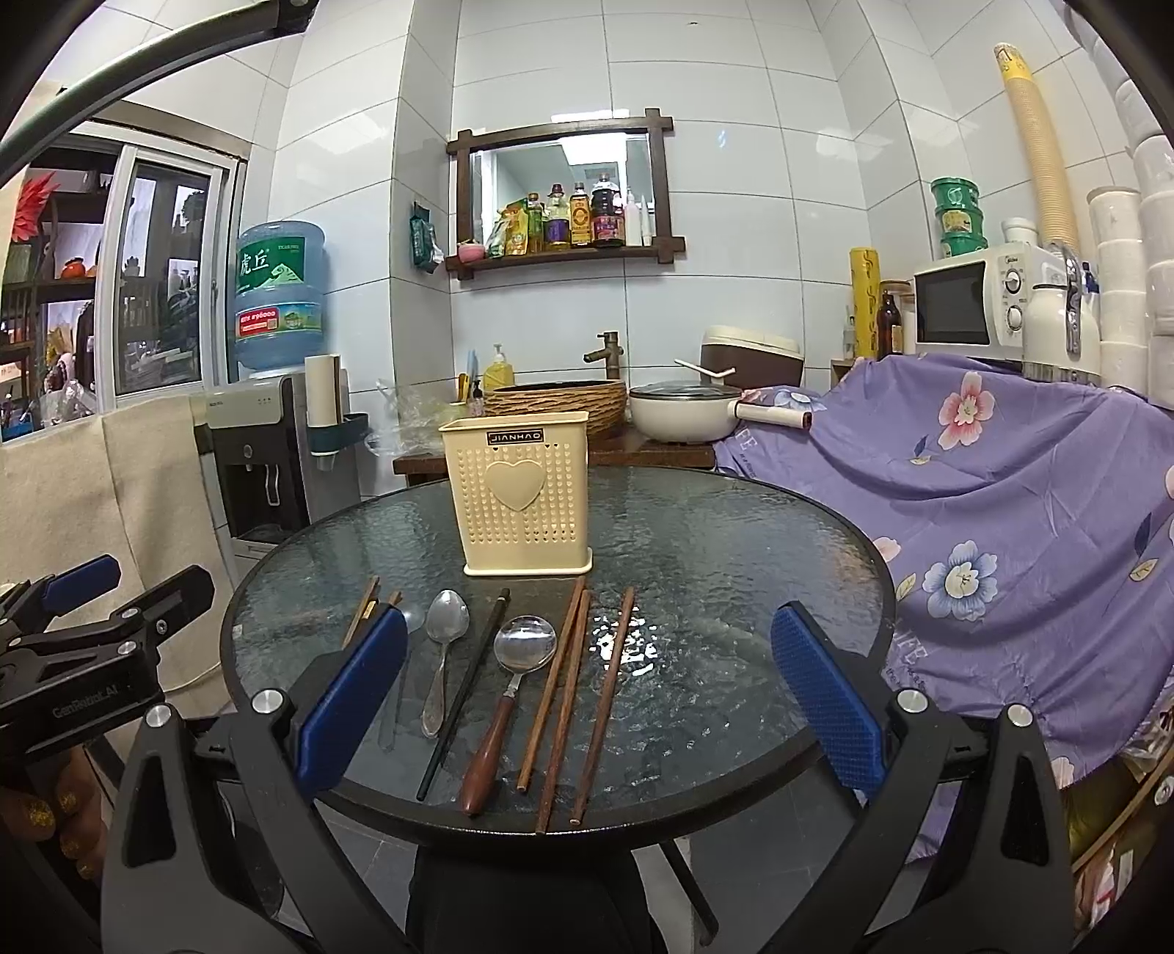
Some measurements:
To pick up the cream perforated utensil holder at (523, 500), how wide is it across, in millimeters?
132 millimeters
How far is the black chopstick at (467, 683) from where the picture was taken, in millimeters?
Roughly 288 millimeters from the viewpoint.
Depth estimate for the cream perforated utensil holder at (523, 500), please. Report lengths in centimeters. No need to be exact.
44 centimeters or so.
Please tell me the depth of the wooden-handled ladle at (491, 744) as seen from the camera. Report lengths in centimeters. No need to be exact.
It's 23 centimeters away.
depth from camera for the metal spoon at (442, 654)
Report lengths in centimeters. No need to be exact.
The camera is 32 centimeters from the metal spoon at (442, 654).
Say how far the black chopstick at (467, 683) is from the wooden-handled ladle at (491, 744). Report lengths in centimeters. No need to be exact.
My estimate is 7 centimeters.
